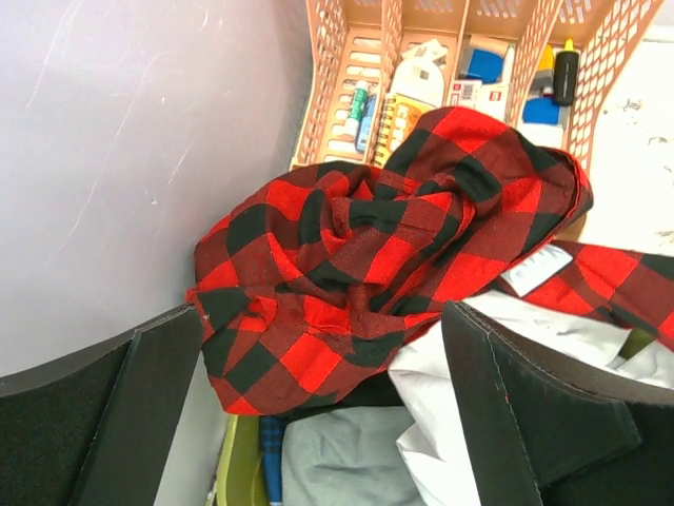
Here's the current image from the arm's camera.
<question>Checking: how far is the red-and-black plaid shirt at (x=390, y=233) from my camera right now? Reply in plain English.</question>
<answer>Around 280 millimeters.</answer>
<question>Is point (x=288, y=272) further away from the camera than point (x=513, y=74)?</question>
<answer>No</answer>
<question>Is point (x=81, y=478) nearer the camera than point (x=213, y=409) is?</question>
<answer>Yes</answer>
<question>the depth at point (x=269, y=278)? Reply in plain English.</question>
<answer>About 307 millimeters from the camera.</answer>
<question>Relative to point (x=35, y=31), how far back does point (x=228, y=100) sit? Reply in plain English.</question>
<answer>189 millimeters.</answer>
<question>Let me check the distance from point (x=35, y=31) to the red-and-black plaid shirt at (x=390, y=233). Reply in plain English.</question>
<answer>Looks like 219 millimeters.</answer>
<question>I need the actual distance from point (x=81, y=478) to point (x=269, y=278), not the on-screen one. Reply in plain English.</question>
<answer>Somewhere around 229 millimeters.</answer>
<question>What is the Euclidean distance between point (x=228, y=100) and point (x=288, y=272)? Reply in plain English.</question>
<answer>I get 193 millimeters.</answer>
